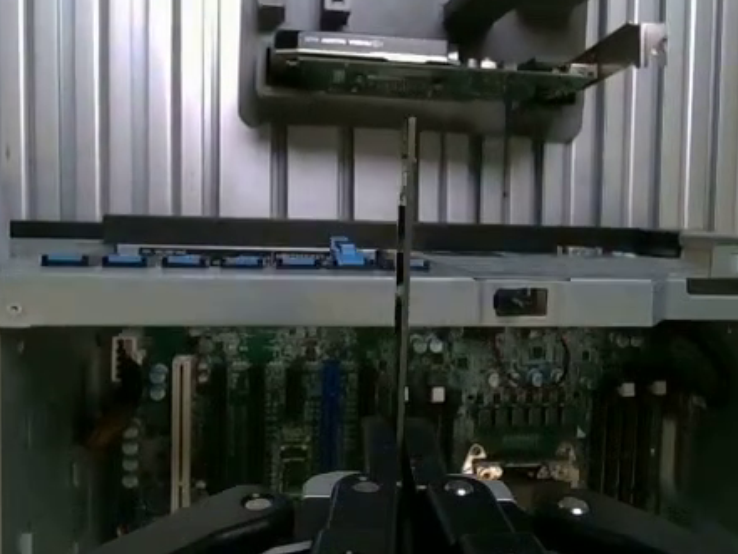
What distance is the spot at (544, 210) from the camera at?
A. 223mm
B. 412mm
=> B. 412mm
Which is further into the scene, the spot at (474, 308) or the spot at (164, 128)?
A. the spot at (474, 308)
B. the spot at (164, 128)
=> B. the spot at (164, 128)
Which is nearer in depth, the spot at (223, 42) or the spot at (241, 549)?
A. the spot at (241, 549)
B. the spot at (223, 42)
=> A. the spot at (241, 549)
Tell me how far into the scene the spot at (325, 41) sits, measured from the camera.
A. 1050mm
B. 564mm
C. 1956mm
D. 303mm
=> D. 303mm
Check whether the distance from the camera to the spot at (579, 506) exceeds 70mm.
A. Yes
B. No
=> A. Yes
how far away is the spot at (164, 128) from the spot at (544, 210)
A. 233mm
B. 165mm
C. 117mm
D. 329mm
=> A. 233mm
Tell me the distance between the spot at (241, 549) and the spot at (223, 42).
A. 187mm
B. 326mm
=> B. 326mm
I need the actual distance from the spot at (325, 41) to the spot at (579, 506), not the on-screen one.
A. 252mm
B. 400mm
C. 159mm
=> A. 252mm
